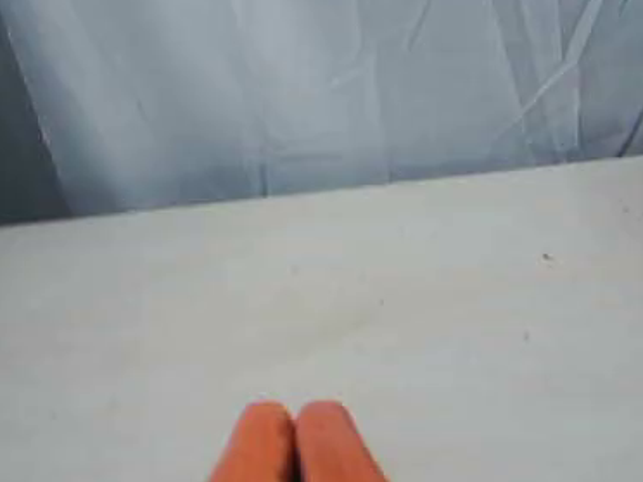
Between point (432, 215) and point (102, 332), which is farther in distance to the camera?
point (432, 215)

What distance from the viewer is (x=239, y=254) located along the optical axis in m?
0.633

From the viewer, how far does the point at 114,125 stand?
73.4 centimetres

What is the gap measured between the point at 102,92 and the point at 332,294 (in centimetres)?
30.0

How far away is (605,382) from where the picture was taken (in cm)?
44.3

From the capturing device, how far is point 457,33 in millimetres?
684

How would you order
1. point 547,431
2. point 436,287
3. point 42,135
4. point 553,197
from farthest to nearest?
point 42,135
point 553,197
point 436,287
point 547,431

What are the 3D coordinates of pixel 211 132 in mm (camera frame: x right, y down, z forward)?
(-95, -94, 730)

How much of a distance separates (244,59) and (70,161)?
188 mm

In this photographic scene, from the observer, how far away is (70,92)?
725 mm

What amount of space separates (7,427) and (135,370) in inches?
3.09

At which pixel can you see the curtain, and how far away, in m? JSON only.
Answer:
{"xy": [341, 23], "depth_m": 0.683}

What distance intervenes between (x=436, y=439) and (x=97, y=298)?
0.285 meters

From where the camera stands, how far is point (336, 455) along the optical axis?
0.098 metres

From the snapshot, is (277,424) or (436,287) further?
(436,287)

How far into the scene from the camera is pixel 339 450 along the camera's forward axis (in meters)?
0.100

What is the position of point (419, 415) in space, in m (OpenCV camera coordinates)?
(0.050, 0.090, 0.440)

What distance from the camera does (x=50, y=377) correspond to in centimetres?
51.1
